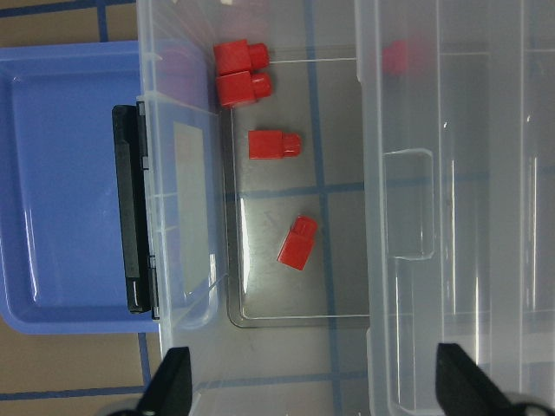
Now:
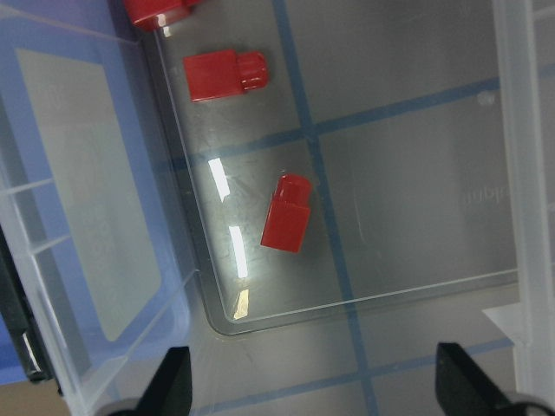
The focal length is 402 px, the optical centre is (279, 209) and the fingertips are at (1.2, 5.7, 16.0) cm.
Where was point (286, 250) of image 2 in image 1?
[295, 267]
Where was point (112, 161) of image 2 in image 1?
[198, 188]
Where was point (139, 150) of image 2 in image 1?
[210, 184]
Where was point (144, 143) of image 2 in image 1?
[213, 180]
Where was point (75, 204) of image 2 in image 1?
[182, 210]
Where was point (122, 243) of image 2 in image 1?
[196, 239]
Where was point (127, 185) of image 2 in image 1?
[203, 205]
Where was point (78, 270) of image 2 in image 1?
[178, 247]
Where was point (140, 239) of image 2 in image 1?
[203, 241]
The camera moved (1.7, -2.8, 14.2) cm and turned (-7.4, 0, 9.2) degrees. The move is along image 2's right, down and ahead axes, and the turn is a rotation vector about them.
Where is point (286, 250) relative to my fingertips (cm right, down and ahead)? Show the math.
Same point in image 1: (295, 267)
Lens distortion: small
Without the rotation = (295, 267) rotated by (7.4, 0, -9.2) degrees = (300, 212)
Parallax in y = 212 − 250 = -38 px
Pixels from centre = 212 − 209 = 3 px
Depth = (focal length × move down − pixels from centre × move ahead) / parallax = (402 × (-2.8) − 3 × 14.2) / (-38) = (-1125.6 − 42.6) / (-38) = -1168.2 / (-38) = 30.7 cm
Right of the camera = (x − centre x) × depth / focal length = (286 − 279) × 30.7 / 402 = 0.5 cm
Down from the camera = (y − centre y) × depth / focal length = (250 − 209) × 30.7 / 402 = 3.1 cm
Offset = (right, down, depth) − fingertips = (0.5, 3.1, 30.7) − (1.2, 5.7, 16.0) = (-0.7, -2.6, 14.7) cm
If I closed now, would that point be between the fingertips? no
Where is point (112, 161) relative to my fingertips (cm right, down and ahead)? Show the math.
Same point in image 1: (198, 188)
Lens distortion: small
Without the rotation = (198, 188) rotated by (7.4, 0, -9.2) degrees = (190, 149)
Parallax in x = 190 − 112 = 78 px
Pixels from centre = 190 − 279 = -89 px
Depth = (focal length × move right − pixels from centre × move ahead) / parallax = (402 × 1.7 − (-89) × 14.2) / 78 = (683.4 − (-1263.8)) / 78 = 1947.2 / 78 = 25.0 cm
Right of the camera = (x − centre x) × depth / focal length = (112 − 279) × 25.0 / 402 = -10.4 cm
Down from the camera = (y − centre y) × depth / focal length = (161 − 209) × 25.0 / 402 = -3.0 cm
Offset = (right, down, depth) − fingertips = (-10.4, -3.0, 25.0) − (1.2, 5.7, 16.0) = (-11.6, -8.7, 9.0) cm
If I closed now, would that point be between the fingertips? no
